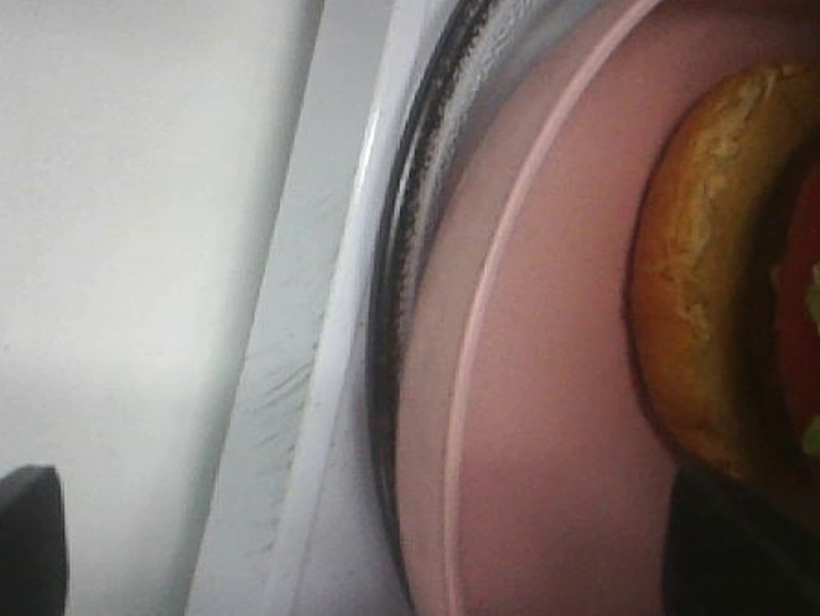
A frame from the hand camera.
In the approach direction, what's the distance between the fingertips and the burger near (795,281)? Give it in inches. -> 2.7 in.
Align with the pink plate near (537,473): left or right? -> Right.
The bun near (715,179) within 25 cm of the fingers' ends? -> Yes.
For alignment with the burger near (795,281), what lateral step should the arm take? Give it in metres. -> Right by 0.085 m.
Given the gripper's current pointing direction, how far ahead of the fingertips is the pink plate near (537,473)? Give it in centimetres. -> 8.1 cm.
